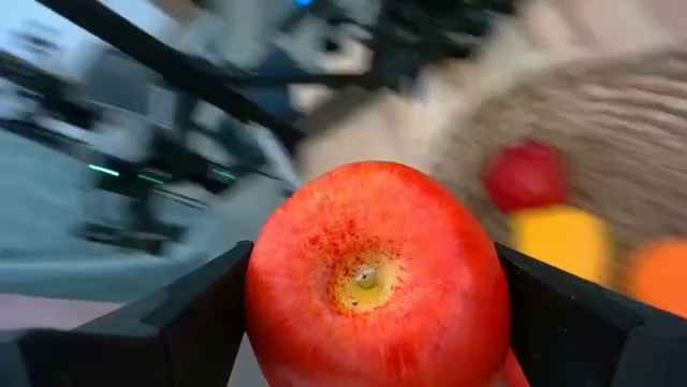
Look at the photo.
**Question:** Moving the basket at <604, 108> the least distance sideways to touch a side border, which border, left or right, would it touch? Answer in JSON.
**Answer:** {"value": "right"}

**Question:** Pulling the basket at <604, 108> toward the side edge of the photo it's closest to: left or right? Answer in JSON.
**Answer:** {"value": "right"}

